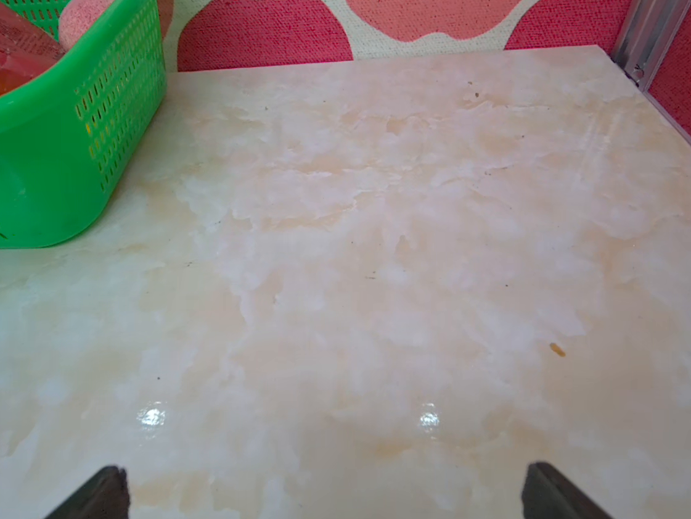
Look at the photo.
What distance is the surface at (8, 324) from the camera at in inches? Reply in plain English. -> Estimated at 8.5 inches.
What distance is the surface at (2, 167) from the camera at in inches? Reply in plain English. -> Estimated at 7.6 inches.
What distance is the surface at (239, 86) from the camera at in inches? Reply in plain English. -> Estimated at 15.1 inches.
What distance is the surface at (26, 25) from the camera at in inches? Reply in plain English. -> Estimated at 10.6 inches.
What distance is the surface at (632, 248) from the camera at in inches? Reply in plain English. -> Estimated at 9.8 inches.
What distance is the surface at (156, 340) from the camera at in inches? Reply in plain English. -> Estimated at 8.2 inches.
